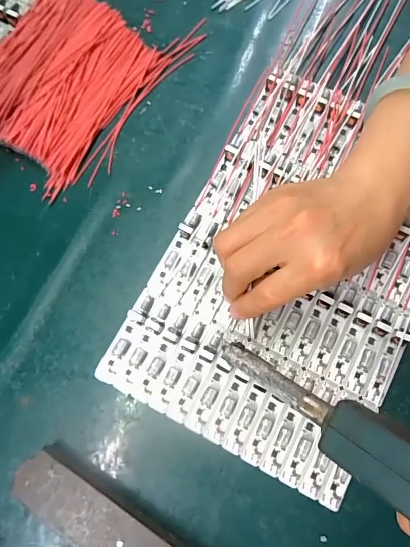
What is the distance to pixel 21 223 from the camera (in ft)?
1.082

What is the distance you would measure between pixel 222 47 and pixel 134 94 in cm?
9.3

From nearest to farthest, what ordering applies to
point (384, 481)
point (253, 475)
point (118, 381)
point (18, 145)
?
point (384, 481), point (253, 475), point (118, 381), point (18, 145)

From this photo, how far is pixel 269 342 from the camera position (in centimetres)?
28.1

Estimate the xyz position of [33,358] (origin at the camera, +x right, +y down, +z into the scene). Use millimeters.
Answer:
(-123, 63, 299)

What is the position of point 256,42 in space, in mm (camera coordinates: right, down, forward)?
(51, -214, 353)

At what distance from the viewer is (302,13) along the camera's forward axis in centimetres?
35.3

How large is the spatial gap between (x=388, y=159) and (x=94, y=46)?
10.74 inches

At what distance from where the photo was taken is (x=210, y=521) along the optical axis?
257mm

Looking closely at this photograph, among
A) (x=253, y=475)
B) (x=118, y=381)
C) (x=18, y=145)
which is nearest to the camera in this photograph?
(x=253, y=475)

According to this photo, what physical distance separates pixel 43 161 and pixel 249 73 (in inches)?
7.72

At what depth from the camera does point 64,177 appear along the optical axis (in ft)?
1.097

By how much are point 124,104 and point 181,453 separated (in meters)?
0.289

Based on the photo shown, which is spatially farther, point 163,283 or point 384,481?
point 163,283

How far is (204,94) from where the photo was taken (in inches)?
13.54

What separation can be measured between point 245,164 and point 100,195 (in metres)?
0.122

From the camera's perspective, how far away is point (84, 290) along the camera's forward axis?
0.309 metres

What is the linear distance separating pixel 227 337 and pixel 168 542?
0.447ft

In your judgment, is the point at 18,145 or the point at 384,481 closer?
the point at 384,481

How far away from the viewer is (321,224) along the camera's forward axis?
207 mm

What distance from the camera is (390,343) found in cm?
26.8

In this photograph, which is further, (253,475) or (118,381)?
(118,381)

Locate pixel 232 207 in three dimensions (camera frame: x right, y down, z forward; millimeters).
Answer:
(25, -54, 310)
